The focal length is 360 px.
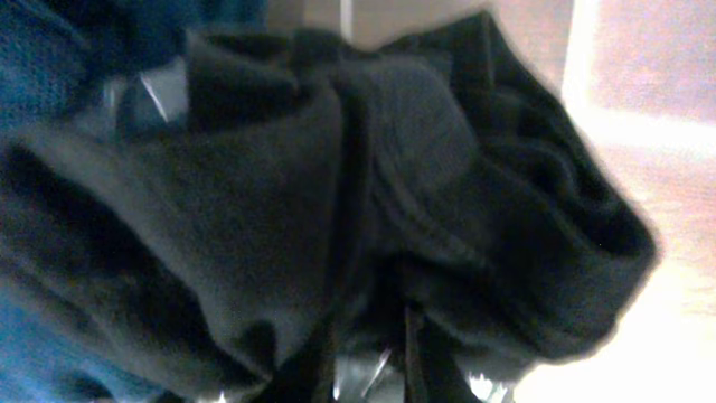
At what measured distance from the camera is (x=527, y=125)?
11.3 cm

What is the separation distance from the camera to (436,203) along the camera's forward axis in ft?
0.35

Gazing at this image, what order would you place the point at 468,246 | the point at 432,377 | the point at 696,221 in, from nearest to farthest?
the point at 432,377
the point at 468,246
the point at 696,221

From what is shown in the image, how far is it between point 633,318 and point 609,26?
107 mm

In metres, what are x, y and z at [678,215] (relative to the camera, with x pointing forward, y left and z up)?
(0.128, -0.115, -0.005)

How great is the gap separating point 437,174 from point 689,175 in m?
0.09

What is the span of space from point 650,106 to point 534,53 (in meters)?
0.04

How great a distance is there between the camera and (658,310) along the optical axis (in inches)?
5.36

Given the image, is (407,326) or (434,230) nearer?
(407,326)

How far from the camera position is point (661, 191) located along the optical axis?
12.7 centimetres

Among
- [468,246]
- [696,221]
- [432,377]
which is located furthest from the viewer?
[696,221]

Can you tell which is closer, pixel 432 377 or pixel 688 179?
pixel 432 377

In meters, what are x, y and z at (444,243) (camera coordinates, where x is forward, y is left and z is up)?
(0.107, -0.026, -0.013)

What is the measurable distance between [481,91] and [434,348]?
0.259 feet

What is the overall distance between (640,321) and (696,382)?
0.03 meters

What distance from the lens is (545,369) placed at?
0.14 metres

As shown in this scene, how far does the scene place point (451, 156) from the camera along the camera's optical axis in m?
0.11

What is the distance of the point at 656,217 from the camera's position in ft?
0.42

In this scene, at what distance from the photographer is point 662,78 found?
0.12 metres

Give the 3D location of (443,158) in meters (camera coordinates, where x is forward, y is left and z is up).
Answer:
(0.107, -0.026, 0.012)

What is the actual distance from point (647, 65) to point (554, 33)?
3.3cm

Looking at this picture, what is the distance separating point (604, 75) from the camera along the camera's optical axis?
12.0 centimetres
